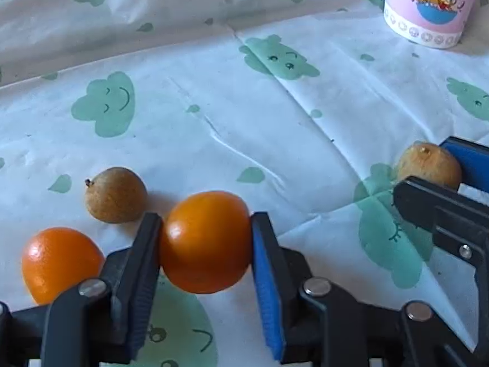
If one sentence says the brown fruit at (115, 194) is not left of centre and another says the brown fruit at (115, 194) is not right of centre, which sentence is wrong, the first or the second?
the first
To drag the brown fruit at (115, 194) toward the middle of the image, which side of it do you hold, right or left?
right
